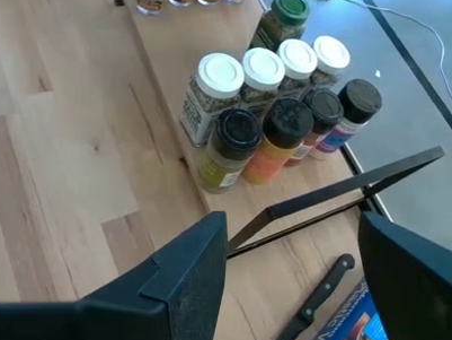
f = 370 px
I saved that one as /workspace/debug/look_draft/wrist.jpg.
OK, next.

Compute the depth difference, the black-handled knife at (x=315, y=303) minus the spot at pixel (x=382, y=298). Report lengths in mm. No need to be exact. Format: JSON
{"value_mm": 333}
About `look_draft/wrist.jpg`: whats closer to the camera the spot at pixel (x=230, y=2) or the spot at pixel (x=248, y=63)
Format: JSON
{"value": "spot at pixel (x=248, y=63)"}
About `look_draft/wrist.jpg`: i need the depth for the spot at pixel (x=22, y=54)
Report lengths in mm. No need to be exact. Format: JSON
{"value_mm": 472}
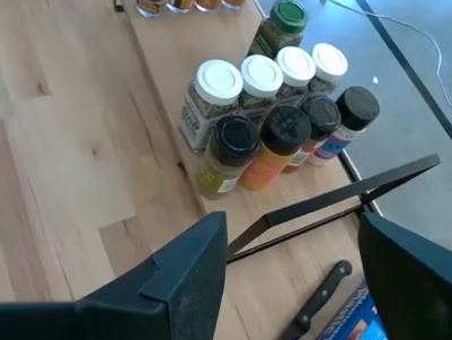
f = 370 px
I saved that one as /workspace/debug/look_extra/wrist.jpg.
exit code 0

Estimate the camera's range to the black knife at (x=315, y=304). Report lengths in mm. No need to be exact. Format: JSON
{"value_mm": 423}
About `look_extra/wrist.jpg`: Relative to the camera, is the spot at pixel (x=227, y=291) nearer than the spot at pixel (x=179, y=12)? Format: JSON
{"value": true}
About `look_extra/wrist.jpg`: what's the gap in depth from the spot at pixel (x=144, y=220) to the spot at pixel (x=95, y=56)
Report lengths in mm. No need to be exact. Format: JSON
{"value_mm": 76}
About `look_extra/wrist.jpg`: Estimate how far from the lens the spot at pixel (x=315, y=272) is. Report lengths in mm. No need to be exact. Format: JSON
{"value_mm": 450}
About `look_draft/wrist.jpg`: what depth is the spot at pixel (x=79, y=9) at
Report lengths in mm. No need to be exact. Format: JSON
{"value_mm": 523}
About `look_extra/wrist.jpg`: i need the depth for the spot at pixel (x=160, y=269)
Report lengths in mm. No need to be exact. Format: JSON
{"value_mm": 71}
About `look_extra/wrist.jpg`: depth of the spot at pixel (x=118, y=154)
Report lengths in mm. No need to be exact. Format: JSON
{"value_mm": 453}
